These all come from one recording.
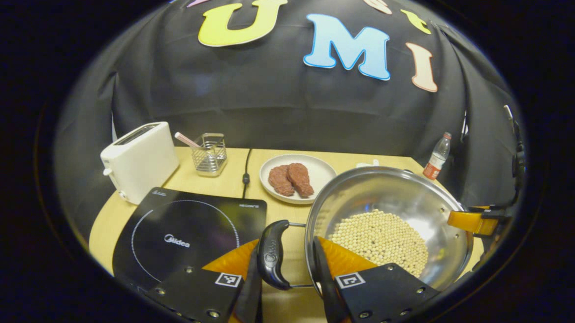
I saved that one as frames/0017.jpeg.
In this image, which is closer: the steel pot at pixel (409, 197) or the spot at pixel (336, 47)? The steel pot at pixel (409, 197) is in front.
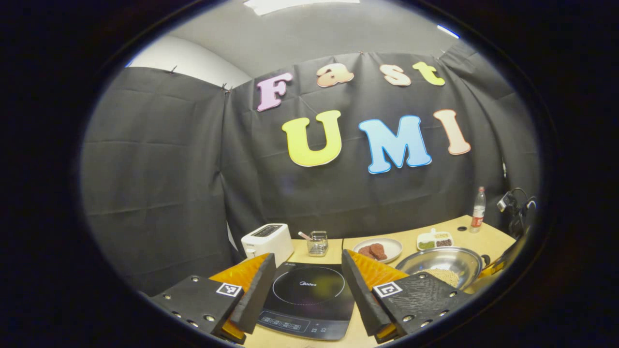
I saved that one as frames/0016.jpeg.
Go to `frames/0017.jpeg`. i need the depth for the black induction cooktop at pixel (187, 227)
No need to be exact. 212 mm, roughly.
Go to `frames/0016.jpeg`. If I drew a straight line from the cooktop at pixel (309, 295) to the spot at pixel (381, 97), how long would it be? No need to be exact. About 1101 mm, straight-line.
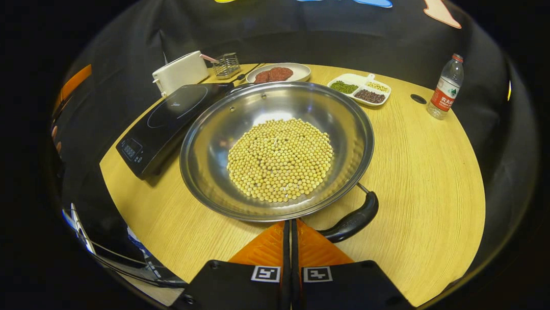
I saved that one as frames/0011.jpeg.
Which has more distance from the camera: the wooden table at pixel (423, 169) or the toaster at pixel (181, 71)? The toaster is farther.
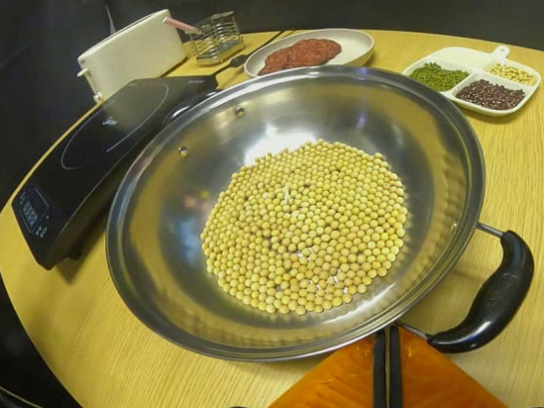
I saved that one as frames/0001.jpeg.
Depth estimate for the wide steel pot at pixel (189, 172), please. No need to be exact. Around 289 mm.
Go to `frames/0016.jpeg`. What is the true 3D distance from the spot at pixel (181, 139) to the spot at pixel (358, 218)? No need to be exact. Just about 1252 mm.
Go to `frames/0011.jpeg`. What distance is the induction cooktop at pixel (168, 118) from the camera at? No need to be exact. It's 336 mm away.
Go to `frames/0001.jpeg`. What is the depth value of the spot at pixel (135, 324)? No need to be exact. Its depth is about 251 mm.
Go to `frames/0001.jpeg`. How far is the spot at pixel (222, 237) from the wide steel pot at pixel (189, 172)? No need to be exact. ~78 mm
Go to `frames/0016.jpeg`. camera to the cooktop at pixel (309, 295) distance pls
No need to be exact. Roughly 307 mm from the viewpoint.
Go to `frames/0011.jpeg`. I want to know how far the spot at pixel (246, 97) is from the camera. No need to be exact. Around 285 mm.
